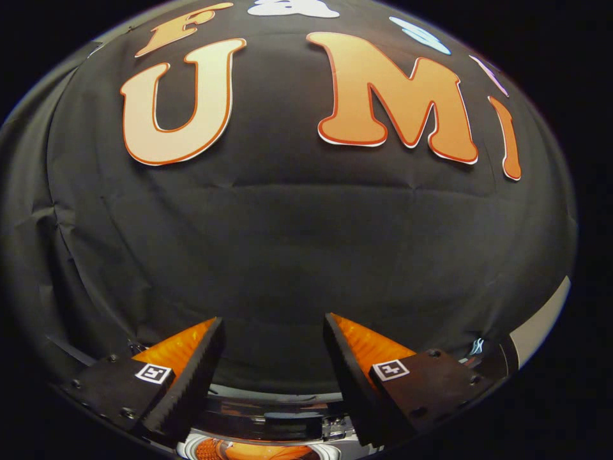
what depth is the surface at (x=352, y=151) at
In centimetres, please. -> 32.9 centimetres.
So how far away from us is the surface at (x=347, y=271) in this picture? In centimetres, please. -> 41.6 centimetres.
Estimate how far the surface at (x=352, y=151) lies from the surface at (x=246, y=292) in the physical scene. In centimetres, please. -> 39.5 centimetres.
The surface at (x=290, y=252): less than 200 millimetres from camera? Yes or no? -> No.
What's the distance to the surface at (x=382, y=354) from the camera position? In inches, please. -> 3.5 inches.
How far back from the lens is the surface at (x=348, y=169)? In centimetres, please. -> 34.2 centimetres.
